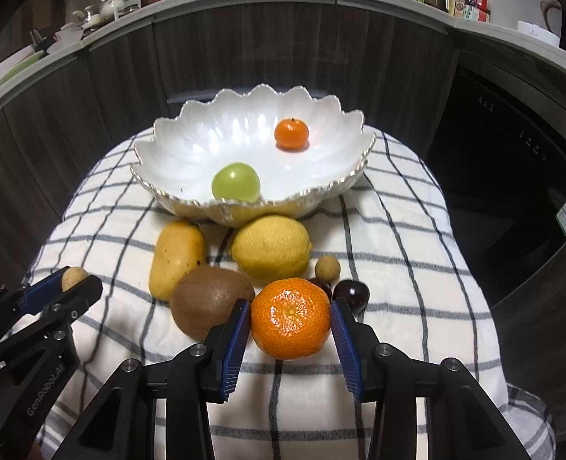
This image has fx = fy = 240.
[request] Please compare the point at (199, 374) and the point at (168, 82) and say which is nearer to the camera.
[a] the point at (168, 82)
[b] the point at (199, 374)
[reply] [b]
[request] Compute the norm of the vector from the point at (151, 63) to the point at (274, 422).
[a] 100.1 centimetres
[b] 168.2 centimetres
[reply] [a]
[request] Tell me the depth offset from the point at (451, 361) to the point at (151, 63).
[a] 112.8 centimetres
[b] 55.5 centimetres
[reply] [b]
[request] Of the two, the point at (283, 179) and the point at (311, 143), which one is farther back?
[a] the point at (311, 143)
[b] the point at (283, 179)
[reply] [a]
